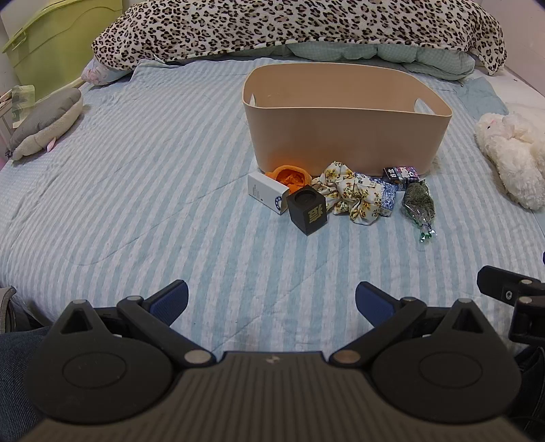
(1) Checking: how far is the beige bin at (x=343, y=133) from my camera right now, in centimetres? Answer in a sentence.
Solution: The range from the camera to the beige bin at (x=343, y=133) is 28.7 cm.
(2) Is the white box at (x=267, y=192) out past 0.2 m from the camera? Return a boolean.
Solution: True
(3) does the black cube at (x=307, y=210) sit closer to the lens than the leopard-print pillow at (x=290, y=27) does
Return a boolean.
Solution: True
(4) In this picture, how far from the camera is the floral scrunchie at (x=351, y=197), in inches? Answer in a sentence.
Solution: Along the camera's viewing axis, the floral scrunchie at (x=351, y=197) is 11.3 in out.
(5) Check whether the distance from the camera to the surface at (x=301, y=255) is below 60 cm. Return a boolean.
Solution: True
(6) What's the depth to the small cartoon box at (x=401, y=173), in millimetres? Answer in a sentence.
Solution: The distance from the camera to the small cartoon box at (x=401, y=173) is 321 mm.
